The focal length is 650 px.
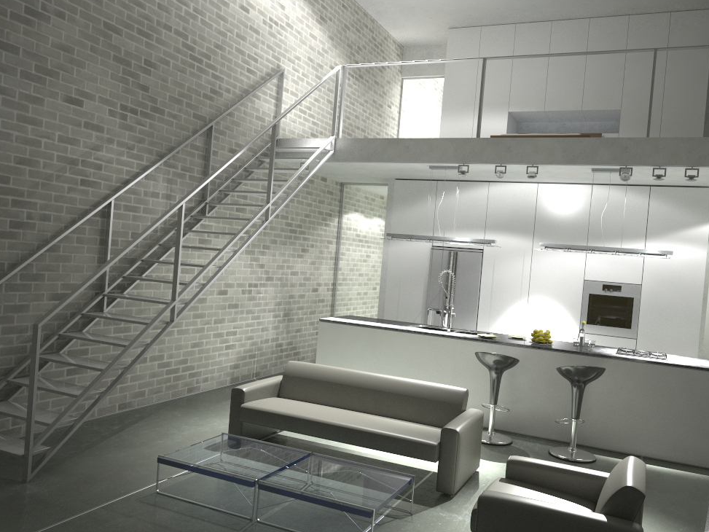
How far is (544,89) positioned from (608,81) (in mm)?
1006

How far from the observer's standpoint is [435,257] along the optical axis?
9356 millimetres

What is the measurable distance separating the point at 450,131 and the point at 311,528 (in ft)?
28.4

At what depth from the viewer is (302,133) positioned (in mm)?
9462

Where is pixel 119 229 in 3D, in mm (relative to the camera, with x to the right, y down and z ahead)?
(-2316, -356, 6389)

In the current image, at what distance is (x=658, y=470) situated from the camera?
20.0 feet

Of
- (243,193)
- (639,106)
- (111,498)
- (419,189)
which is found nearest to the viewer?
(111,498)

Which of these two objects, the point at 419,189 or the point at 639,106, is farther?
the point at 639,106

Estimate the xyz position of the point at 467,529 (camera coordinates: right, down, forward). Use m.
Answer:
(0.76, 1.78, 4.36)

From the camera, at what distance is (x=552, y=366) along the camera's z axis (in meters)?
6.85

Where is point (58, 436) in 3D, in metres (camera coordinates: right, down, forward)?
(-2.59, 1.49, 5.66)

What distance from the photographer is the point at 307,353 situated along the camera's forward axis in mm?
10147

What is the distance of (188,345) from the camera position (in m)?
7.48

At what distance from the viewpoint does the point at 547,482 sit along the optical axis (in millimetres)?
4124

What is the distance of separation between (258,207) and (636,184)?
15.9ft

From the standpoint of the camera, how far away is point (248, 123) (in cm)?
823

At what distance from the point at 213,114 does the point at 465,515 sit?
524cm

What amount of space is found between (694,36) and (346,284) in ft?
21.8

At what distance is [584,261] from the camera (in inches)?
336

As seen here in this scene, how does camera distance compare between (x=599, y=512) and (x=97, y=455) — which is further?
(x=97, y=455)

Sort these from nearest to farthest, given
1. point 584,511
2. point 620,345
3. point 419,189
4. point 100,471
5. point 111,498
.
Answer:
point 584,511 → point 111,498 → point 100,471 → point 620,345 → point 419,189

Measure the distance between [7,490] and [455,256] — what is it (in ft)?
20.8

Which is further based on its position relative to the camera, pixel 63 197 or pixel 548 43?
pixel 548 43
